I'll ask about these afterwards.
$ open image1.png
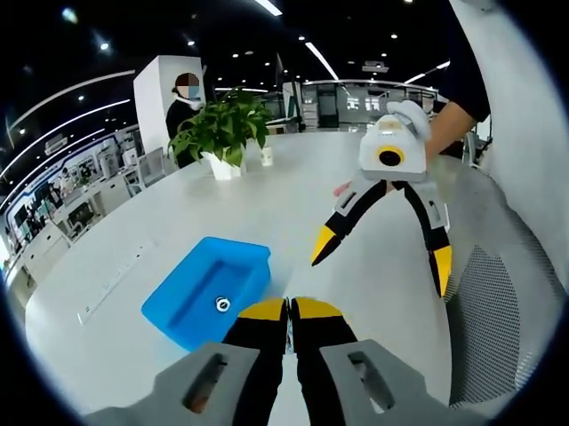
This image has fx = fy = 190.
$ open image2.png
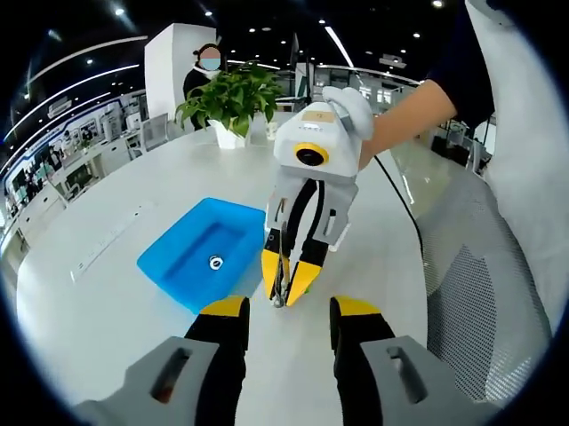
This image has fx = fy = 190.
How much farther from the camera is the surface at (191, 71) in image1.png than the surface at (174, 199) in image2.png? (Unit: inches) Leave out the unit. 76.9
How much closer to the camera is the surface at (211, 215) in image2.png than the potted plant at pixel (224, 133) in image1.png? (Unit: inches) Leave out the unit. 9.2
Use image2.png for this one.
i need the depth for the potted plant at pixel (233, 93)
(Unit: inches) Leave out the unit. 19.0
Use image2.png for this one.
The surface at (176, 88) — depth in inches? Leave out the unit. 81.1
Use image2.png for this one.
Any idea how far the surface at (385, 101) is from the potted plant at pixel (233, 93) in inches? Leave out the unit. 234.8
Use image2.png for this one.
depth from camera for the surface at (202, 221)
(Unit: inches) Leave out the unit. 11.6
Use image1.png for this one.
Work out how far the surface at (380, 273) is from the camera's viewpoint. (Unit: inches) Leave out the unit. 9.6
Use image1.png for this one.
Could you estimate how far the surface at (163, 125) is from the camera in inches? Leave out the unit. 90.1
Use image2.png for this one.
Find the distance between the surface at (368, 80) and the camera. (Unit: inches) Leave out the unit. 168.1
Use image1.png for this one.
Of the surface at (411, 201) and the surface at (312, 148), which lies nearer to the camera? surface at (411, 201)
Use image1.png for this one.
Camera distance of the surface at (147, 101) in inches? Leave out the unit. 83.0
